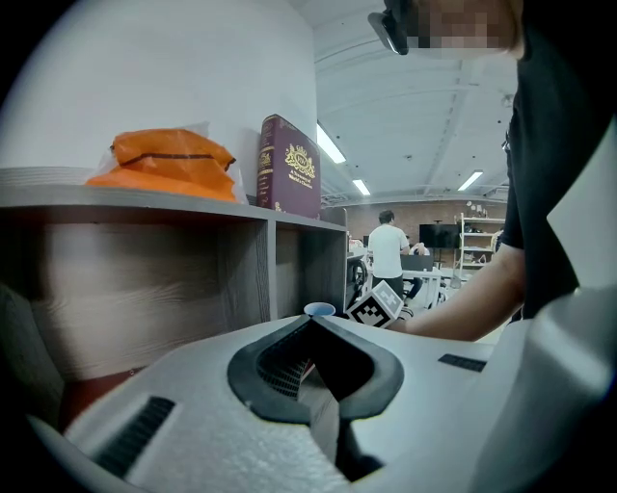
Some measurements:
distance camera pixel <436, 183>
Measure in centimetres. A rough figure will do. 308 centimetres
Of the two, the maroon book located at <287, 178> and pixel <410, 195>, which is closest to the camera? the maroon book located at <287, 178>
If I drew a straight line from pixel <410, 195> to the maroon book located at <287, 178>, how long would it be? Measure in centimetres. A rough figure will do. 483 centimetres
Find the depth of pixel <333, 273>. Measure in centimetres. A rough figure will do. 39 centimetres
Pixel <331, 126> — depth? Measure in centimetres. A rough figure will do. 181 centimetres
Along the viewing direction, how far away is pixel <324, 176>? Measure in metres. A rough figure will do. 3.50 metres
